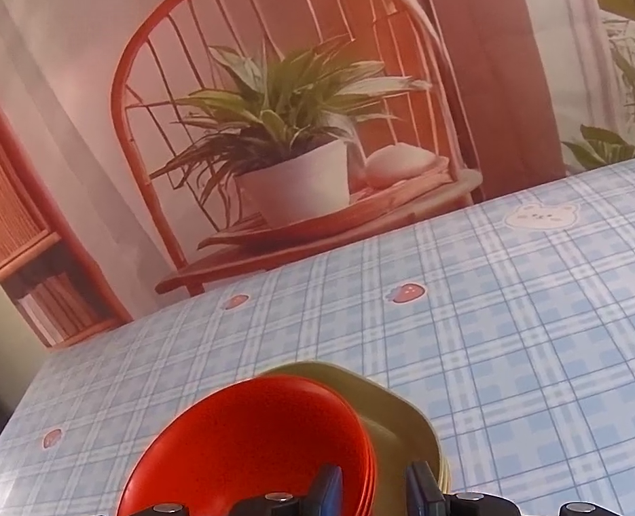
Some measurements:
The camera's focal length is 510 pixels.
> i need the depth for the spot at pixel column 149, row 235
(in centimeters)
About 69.1 cm
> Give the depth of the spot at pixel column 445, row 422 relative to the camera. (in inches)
About 10.3 in
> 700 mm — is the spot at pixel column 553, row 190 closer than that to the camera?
Yes
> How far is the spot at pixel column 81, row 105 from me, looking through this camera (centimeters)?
About 59.5 cm
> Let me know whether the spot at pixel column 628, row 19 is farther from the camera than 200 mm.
Yes
